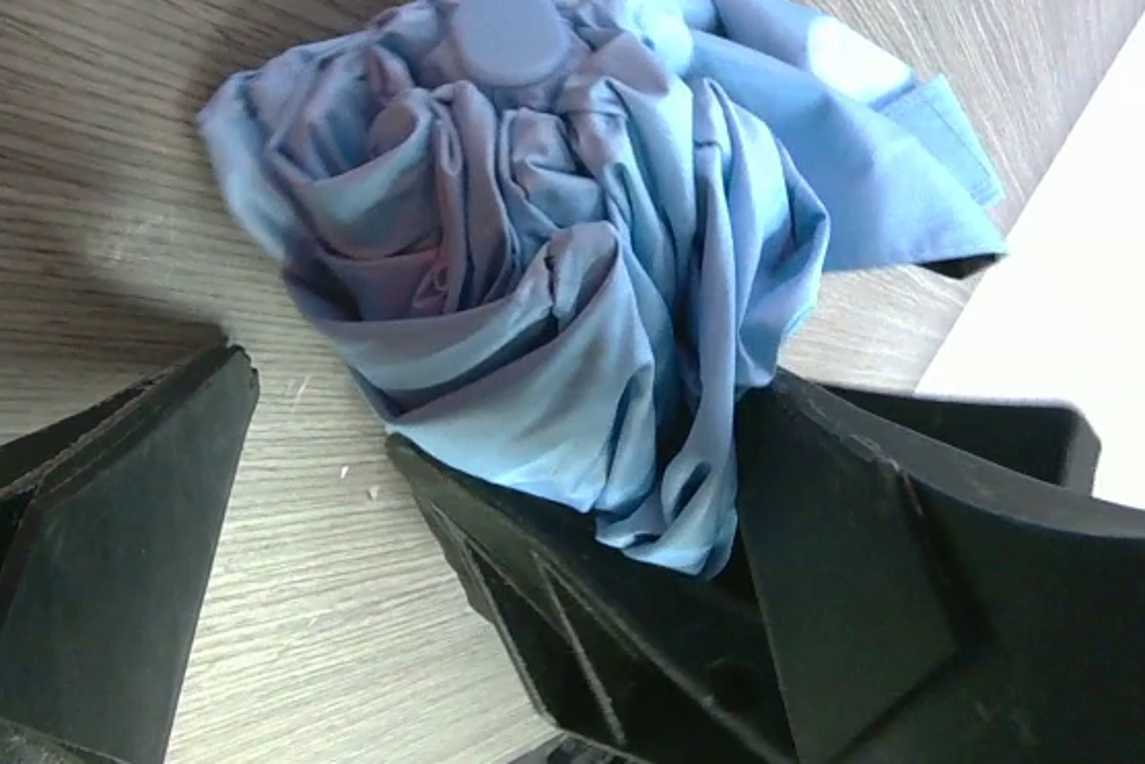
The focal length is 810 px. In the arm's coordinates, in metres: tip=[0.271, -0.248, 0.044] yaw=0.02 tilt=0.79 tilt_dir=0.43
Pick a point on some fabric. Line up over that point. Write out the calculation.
Fabric: pixel (554, 270)
Where the gripper would land: (366, 295)
Offset right in the picture ~ -0.009 m, ignoring height (the point only appears right of the landing spot because of the viewpoint)
Offset up in the picture ~ 0.038 m
Picture right, in the arm's axes = (cos(yaw), sin(yaw)) = (cos(0.02), sin(0.02)) = (1.000, 0.020)
Picture up, in the arm's axes = (-sin(yaw), cos(yaw)) = (-0.020, 1.000)
Move = offset right * picture right + offset up * picture up = -0.009 * (1.000, 0.020) + 0.038 * (-0.020, 1.000) = (-0.010, 0.038) m
Goal = tip + move = (0.271, -0.248) + (-0.010, 0.038) = (0.261, -0.210) m
Distance to move = sqrt((-0.010)**2 + 0.038**2) = 0.039 m
Lined up before the move (within 0.02 m)? 0.039 >= 0.02, so no
